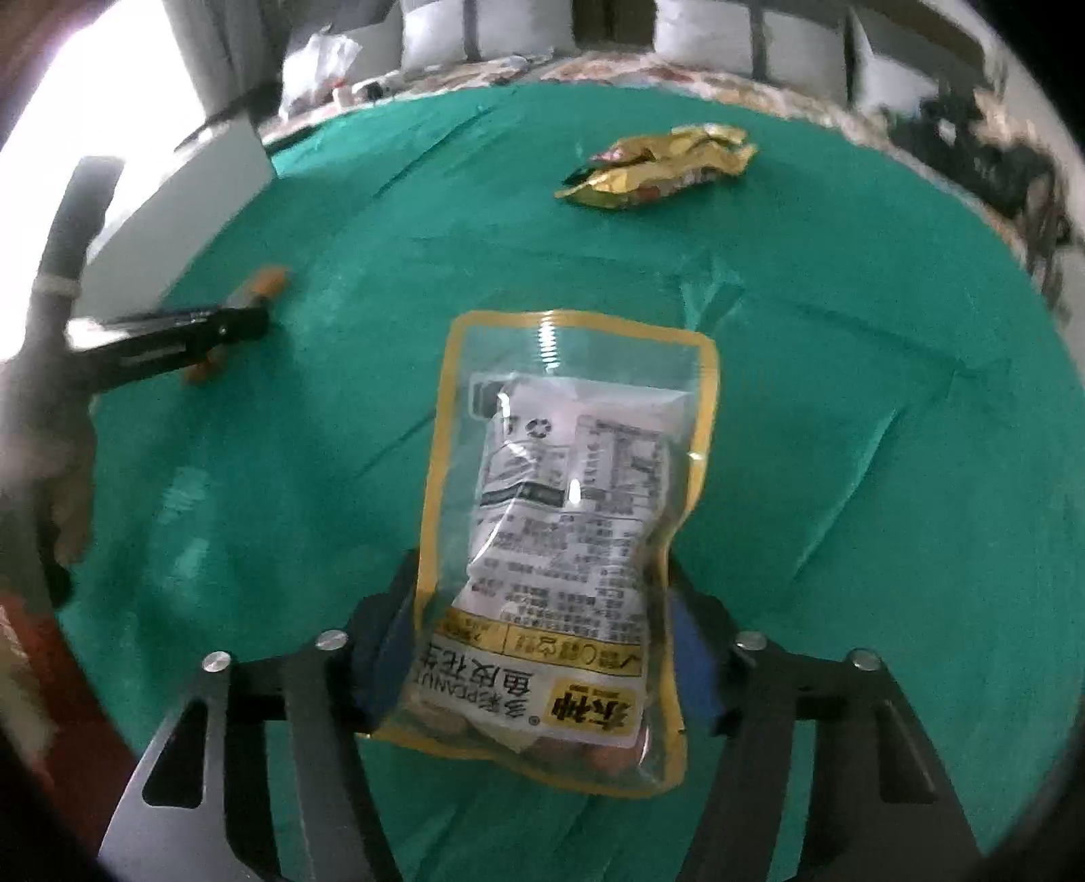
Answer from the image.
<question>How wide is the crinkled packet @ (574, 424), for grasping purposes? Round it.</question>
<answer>Around 7 centimetres.</answer>
